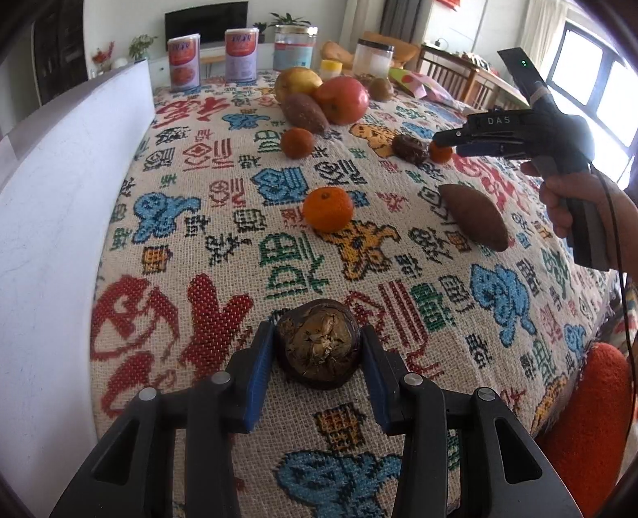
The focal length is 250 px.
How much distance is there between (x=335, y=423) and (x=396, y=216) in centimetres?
15.5

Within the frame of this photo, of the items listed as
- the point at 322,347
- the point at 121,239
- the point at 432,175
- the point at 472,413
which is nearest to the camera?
the point at 472,413

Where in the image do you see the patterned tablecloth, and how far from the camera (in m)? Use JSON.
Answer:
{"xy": [220, 225], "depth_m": 0.164}

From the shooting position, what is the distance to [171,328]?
0.116 m

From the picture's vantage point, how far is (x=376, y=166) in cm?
23.7

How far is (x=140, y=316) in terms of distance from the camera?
4.58 inches

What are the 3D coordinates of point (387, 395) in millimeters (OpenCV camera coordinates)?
(21, 42, 68)

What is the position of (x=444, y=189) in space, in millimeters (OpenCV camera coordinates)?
(119, -67, 212)

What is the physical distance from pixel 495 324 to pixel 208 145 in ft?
1.001

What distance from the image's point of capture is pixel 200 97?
0.329m

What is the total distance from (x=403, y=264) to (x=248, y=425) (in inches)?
5.45

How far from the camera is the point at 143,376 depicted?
9.7cm

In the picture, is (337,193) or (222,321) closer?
(222,321)

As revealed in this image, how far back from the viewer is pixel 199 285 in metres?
0.135

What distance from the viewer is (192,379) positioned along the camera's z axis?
0.338 feet

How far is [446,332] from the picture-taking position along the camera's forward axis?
13.6cm

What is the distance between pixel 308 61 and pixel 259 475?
0.600 metres

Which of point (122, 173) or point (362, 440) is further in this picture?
point (122, 173)
